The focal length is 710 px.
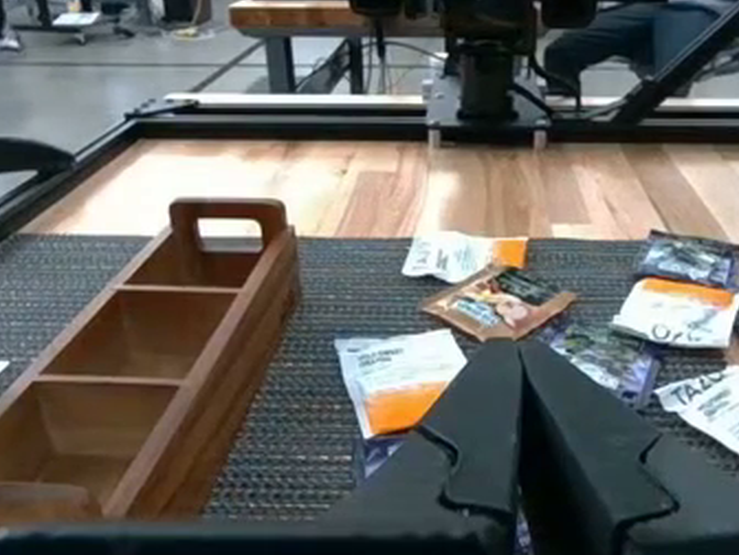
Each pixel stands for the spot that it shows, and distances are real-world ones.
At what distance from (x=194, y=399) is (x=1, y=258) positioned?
319 millimetres

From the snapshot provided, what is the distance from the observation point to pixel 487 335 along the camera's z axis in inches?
16.07

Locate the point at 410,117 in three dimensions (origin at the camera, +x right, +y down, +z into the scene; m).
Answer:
(0.046, -0.173, 0.769)

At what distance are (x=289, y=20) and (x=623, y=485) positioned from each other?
1668 mm

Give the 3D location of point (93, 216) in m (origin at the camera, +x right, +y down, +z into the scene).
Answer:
(-0.220, -0.050, 0.608)

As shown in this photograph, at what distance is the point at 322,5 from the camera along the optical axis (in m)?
1.622

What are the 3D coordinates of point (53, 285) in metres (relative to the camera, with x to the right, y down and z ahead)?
(-0.207, 0.005, 0.504)

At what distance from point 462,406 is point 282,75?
1.811 meters

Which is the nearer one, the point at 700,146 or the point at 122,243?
the point at 122,243

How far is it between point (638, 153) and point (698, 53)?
11.5 centimetres

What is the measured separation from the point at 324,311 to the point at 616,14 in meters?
1.488

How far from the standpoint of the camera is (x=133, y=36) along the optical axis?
4341mm

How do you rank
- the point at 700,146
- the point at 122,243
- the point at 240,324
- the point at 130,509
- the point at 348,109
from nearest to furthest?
the point at 130,509 < the point at 240,324 < the point at 122,243 < the point at 700,146 < the point at 348,109

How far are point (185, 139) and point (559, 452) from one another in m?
0.758

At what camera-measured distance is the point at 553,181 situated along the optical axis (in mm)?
625

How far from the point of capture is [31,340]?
0.445m

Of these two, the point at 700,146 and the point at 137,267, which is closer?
the point at 137,267

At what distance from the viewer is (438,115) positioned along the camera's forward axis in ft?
2.432

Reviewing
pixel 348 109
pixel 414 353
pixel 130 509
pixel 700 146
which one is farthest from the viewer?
pixel 348 109

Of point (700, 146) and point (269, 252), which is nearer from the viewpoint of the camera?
point (269, 252)

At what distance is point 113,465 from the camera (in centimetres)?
33.0

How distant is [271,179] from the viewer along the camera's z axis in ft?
2.190

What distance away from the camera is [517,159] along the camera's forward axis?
678 mm
